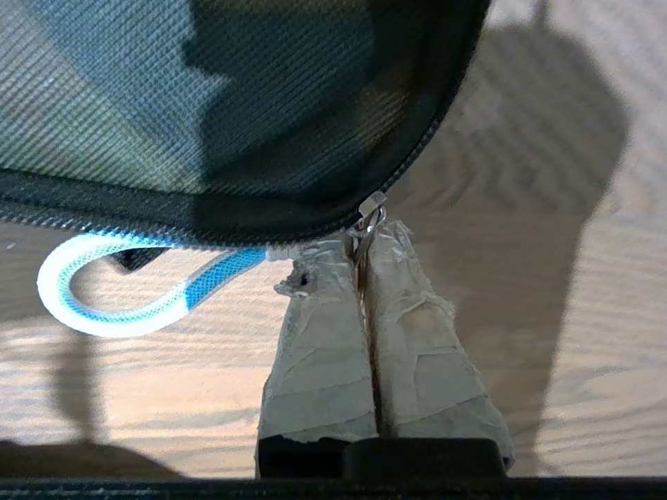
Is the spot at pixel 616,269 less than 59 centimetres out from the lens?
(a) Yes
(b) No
(a) Yes
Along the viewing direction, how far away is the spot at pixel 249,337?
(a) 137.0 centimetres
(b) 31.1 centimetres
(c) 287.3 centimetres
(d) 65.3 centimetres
(b) 31.1 centimetres
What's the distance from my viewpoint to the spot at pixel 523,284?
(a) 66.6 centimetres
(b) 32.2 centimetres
(b) 32.2 centimetres
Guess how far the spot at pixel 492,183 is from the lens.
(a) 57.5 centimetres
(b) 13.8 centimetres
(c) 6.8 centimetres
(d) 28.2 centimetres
(d) 28.2 centimetres
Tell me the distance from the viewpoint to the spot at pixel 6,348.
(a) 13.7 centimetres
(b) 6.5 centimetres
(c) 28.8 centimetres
(c) 28.8 centimetres
